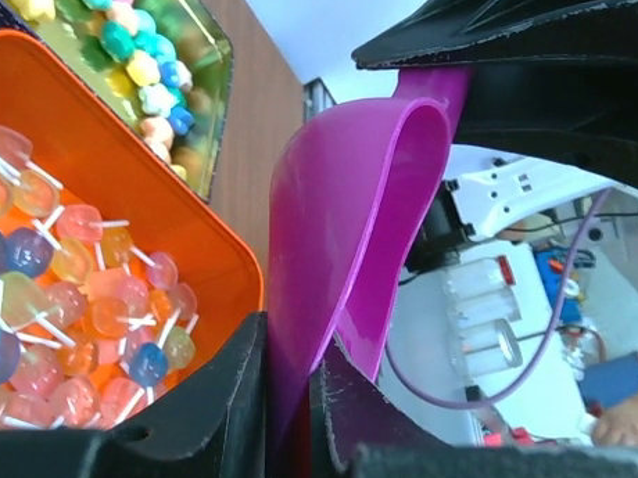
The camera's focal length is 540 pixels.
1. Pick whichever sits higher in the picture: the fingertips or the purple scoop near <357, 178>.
The purple scoop near <357, 178>.
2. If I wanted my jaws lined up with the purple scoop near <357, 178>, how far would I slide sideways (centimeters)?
Right 1.7 centimeters.
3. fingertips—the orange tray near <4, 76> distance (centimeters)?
17.3 centimeters.
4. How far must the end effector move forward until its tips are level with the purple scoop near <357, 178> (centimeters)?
1.6 centimeters.
